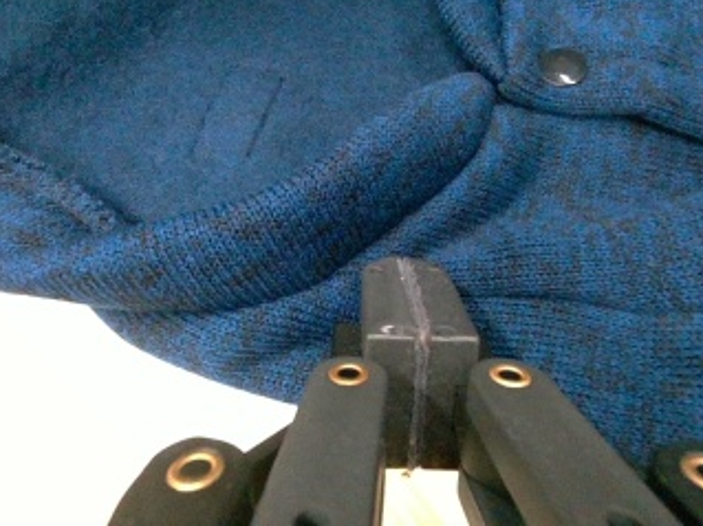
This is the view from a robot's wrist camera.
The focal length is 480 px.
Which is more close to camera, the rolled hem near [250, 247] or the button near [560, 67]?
rolled hem
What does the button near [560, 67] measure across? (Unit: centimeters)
1.3
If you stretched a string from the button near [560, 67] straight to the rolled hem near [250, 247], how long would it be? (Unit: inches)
4.0
